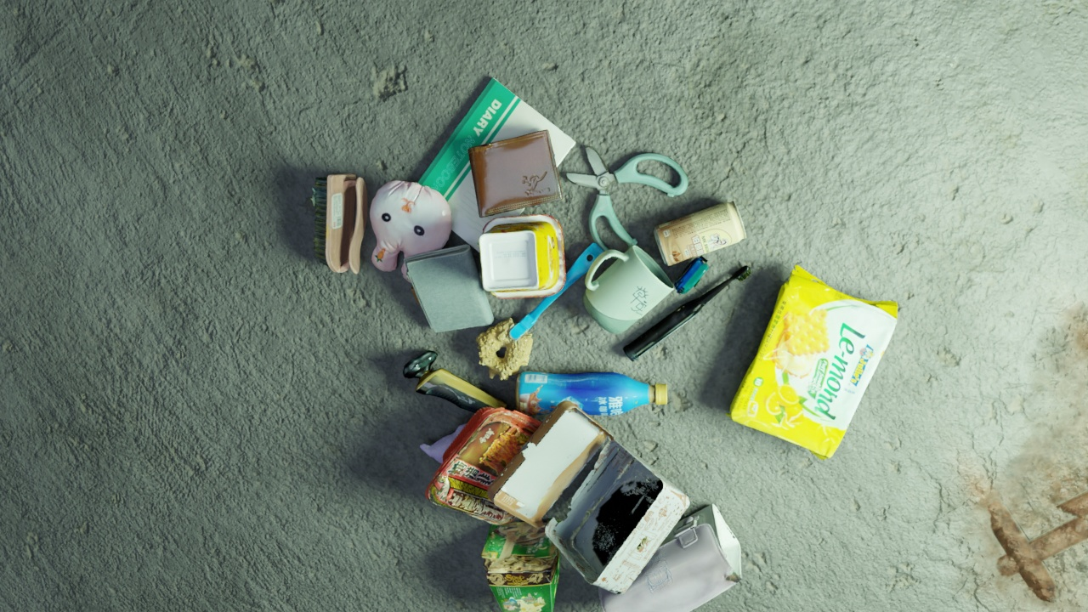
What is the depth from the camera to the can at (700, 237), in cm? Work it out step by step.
Edges: (658, 248), (741, 218)
True size across the view ~ 12.1 cm
Apparent size = sqrt((741 - 658)**2 + (248 - 218)**2) = 88 px
Focal length ~ 780 px
Distance from the camera = focal length * true size / apparent size = 780 * 12.1 / 88 = 107.2 cm
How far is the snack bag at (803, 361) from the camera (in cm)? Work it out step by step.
Edges: (841, 292), (780, 438)
True size across the view ~ 22.1 cm
Apparent size = sqrt((841 - 780)**2 + (438 - 292)**2) = 158 px
Distance from the camera = focal length * true size / apparent size = 780 * 22.1 / 158 = 109.1 cm
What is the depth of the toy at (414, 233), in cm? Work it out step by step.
Edges: (406, 181), (406, 279)
True size across the view ~ 14.1 cm
Apparent size = 279 - 181 = 98 px
Distance from the camera = focal length * true size / apparent size = 780 * 14.1 / 98 = 112.2 cm
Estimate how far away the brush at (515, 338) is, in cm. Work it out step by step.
Edges: (478, 352), (601, 251)
True size across the view ~ 23.1 cm
Apparent size = sqrt((601 - 478)**2 + (352 - 251)**2) = 159 px
Distance from the camera = focal length * true size / apparent size = 780 * 23.1 / 159 = 113.3 cm
